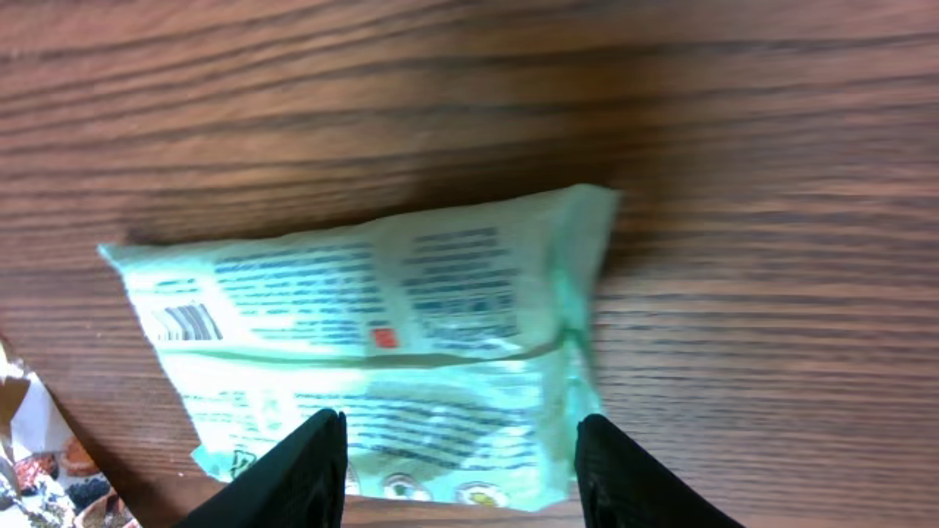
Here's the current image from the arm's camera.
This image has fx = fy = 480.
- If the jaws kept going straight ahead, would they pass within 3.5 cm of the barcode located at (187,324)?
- No
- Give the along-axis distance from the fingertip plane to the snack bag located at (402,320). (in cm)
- 2.3 cm ahead.
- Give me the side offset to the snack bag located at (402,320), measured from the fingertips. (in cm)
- My estimate is 1.5 cm left.
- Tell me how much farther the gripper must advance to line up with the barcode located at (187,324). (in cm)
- About 3.8 cm along the axis.
